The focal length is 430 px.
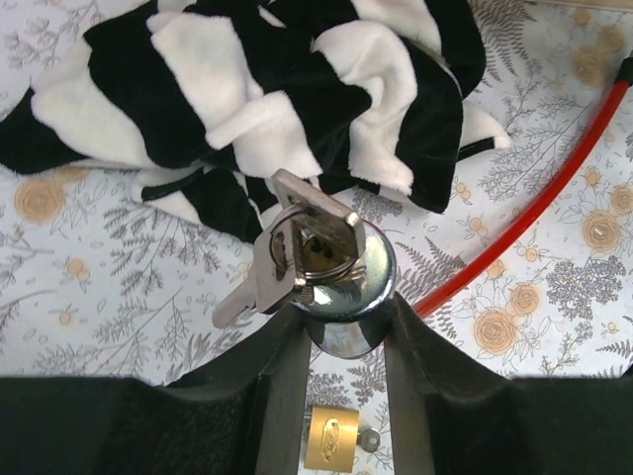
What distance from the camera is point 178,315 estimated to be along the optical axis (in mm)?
367

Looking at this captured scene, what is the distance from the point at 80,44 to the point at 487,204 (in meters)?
0.376

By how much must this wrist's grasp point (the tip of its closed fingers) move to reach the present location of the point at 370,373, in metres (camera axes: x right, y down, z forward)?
(0.035, 0.097, 0.215)

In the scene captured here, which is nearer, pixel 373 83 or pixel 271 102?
pixel 271 102

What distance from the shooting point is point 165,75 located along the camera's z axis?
30.4 centimetres

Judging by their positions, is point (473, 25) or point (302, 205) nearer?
point (302, 205)

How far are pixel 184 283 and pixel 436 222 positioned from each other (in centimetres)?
22.9

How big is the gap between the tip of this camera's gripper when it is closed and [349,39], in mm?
214

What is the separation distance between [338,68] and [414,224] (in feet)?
0.510

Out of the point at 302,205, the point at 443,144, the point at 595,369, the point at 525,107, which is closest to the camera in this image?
the point at 302,205

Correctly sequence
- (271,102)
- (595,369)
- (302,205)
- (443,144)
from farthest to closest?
(595,369) → (443,144) → (271,102) → (302,205)

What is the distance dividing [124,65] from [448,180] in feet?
0.861

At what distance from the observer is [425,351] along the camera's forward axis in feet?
0.288

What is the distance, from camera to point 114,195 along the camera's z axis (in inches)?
14.97

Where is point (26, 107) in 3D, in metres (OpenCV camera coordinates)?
(-0.220, -0.099, 0.343)

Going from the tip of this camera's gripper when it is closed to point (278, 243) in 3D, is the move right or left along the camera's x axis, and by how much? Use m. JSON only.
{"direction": "left", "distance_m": 0.021}

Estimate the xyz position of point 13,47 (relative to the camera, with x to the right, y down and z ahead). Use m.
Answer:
(-0.265, -0.167, 0.398)

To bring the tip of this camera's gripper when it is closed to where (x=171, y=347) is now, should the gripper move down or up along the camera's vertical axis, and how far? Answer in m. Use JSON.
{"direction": "down", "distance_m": 0.071}

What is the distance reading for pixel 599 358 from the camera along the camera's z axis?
0.369 metres

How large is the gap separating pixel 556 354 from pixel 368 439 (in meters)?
0.188

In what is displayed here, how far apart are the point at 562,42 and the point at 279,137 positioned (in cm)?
33.1

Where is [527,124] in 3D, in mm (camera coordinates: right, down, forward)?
(208, -112, 401)

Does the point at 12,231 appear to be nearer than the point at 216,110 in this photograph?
No

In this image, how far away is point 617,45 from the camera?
417 millimetres

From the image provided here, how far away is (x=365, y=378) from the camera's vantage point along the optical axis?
363mm

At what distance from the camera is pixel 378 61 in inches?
11.91

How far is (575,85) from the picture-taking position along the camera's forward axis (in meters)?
0.409
